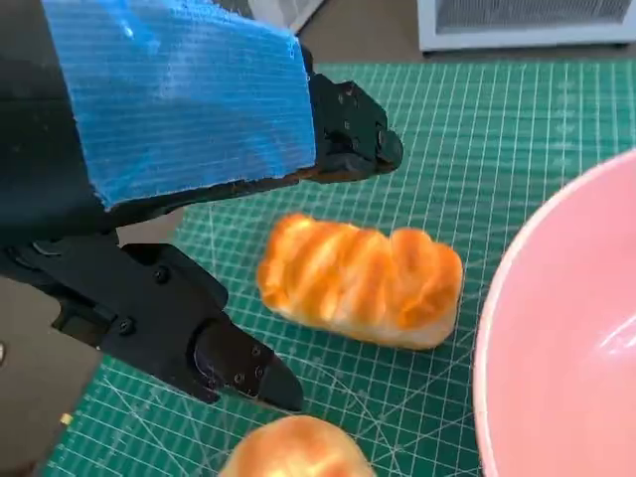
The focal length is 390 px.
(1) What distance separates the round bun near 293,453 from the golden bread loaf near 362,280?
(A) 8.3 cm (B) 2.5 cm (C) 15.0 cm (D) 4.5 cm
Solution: (A) 8.3 cm
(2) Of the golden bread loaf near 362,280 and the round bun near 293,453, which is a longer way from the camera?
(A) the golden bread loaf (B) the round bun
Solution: (A) the golden bread loaf
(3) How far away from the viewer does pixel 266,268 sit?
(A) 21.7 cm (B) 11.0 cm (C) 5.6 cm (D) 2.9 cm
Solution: (A) 21.7 cm
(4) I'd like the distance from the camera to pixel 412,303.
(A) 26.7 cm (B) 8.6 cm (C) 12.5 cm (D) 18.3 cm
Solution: (D) 18.3 cm
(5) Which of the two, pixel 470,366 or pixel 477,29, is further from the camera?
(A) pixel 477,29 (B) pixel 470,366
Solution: (A) pixel 477,29
